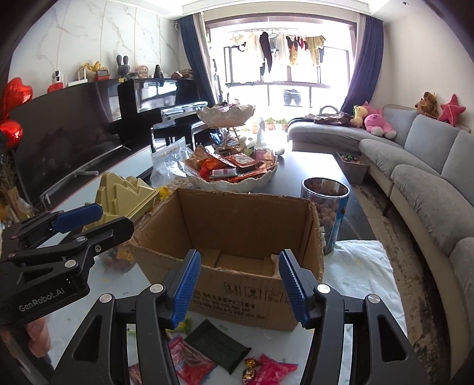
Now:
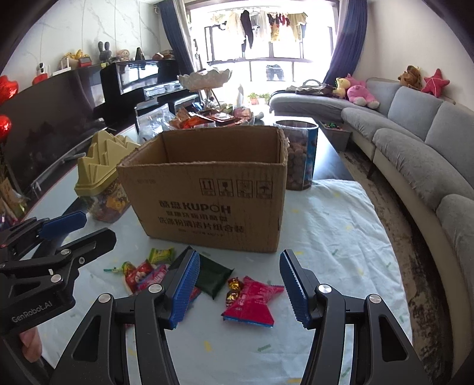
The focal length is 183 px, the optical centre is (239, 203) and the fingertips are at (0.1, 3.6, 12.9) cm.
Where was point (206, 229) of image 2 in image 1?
[226, 312]
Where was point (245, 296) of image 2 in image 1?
[262, 378]
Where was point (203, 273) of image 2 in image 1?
[220, 347]
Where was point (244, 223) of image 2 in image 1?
[267, 314]
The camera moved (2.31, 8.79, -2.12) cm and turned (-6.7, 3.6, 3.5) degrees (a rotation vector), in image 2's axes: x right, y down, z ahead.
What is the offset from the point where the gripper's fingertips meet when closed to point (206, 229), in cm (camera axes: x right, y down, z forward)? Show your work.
In image 1: (226, 312)
Lens distortion: too large to triangulate
Estimated depth ≈ 25.9 cm
Right of the camera = (x - centre x) * depth / focal length = (206 - 239) * 25.9 / 183 = -4.7 cm
Down from the camera = (y - centre y) * depth / focal length = (229 - 203) * 25.9 / 183 = 3.7 cm
Offset = (right, down, depth) - fingertips = (-4.7, 3.7, 25.9) - (0.1, 3.6, 12.9) = (-4.8, 0.1, 13.0) cm
Would the fingertips close on that exact spot? no
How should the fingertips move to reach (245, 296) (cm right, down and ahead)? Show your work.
In image 1: (262, 378)
Lens distortion: too large to triangulate
Estimated depth ≈ 19.2 cm
Right of the camera ≈ 0.7 cm
Down from the camera ≈ 10.7 cm
Offset = (right, down, depth) - fingertips = (0.7, 10.7, 19.2) - (0.1, 3.6, 12.9) = (0.6, 7.1, 6.3) cm
Would the fingertips close on that exact spot? no
